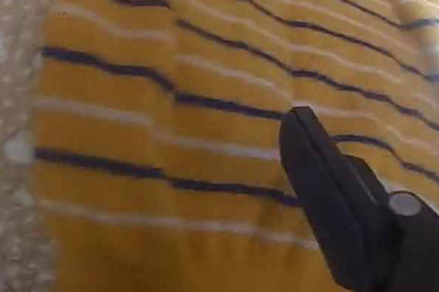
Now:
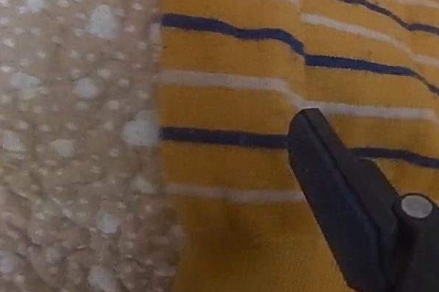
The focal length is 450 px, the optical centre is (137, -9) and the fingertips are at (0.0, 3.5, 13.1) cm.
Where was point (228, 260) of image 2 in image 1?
[97, 275]
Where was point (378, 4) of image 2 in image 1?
[262, 49]
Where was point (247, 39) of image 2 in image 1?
[118, 75]
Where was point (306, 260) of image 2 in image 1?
[169, 283]
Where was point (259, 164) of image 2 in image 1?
[124, 190]
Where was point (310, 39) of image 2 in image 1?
[183, 79]
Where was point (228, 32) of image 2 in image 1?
[101, 67]
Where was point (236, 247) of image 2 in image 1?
[104, 263]
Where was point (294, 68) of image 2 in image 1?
[162, 105]
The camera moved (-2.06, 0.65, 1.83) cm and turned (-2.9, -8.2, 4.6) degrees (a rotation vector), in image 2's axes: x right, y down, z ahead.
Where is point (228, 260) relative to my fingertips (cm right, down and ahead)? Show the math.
In image 1: (97, 275)
Lens distortion: too large to triangulate
Estimated depth ≈ 14.9 cm
Right of the camera ≈ 3.5 cm
Down from the camera ≈ 10.4 cm
Offset = (right, down, depth) - fingertips = (3.5, 10.4, 14.9) - (0.0, 3.5, 13.1) = (3.5, 6.9, 1.8) cm
Is that point where the fingertips would close? no
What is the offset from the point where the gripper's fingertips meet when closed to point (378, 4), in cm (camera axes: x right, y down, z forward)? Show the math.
In image 1: (262, 49)
Lens distortion: too large to triangulate
Estimated depth ≈ 20.4 cm
Right of the camera ≈ 12.1 cm
Down from the camera ≈ 0.6 cm
Offset = (right, down, depth) - fingertips = (12.1, 0.6, 20.4) - (0.0, 3.5, 13.1) = (12.1, -2.9, 7.3) cm
Is that point where the fingertips would close? no
